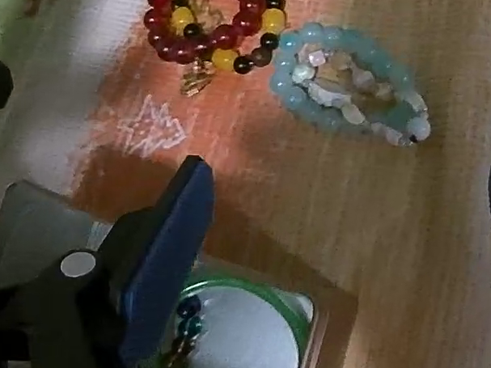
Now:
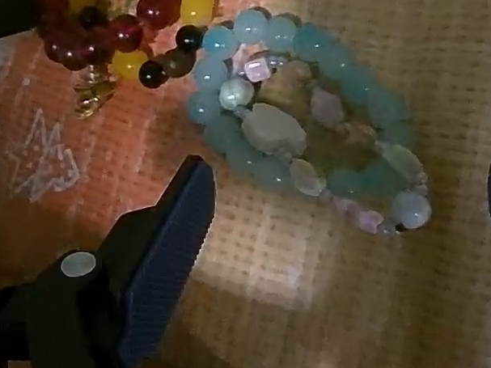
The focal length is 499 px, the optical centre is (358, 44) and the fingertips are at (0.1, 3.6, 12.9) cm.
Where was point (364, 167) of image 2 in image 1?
[388, 110]
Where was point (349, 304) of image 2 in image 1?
[382, 195]
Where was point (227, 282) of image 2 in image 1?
[297, 192]
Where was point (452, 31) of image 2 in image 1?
[440, 27]
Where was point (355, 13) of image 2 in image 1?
[379, 21]
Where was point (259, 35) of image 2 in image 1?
[316, 38]
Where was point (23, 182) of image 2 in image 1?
[135, 145]
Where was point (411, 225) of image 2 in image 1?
[420, 137]
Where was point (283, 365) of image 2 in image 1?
[337, 247]
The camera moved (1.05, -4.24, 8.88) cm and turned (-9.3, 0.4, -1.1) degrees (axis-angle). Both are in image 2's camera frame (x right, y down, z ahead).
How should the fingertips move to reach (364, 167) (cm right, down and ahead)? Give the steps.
In image 1: (388, 110)
Lens distortion: small
With the camera's turn undone = (388, 110) rotated by (9.3, -0.4, 1.1) degrees = (384, 29)
Shift in y = 29 − 167 = -138 px
Pixels from centre = 29 − 44 = -15 px
Depth = (focal length × move down − pixels from centre × move ahead) / shift = (499 × (-4.24) − (-15) × 8.88) / (-138) = (-2115.76 − (-133.2)) / (-138) = -1982.56 / (-138) = 14.4 cm
Right of the camera = (x − centre x) × depth / focal length = (364 − 358) × 14.4 / 499 = 0.2 cm
Down from the camera = (y − centre y) × depth / focal length = (167 − 44) × 14.4 / 499 = 3.5 cm
From the fingertips = (right, down, depth) − fingertips = (0.2, 3.5, 14.4) − (0.1, 3.6, 12.9) = (0.1, -0.1, 1.5) cm
Between the fingers? maybe
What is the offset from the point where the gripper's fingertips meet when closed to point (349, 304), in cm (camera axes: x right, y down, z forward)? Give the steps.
In image 1: (382, 195)
Lens distortion: too large to triangulate
Depth by eye ≈ 13.0 cm
Right of the camera ≈ -0.3 cm
Down from the camera ≈ 7.5 cm
From the fingertips = (right, down, depth) − fingertips = (-0.3, 7.5, 13.0) − (0.1, 3.6, 12.9) = (-0.4, 3.9, 0.1) cm
Between the fingers? no
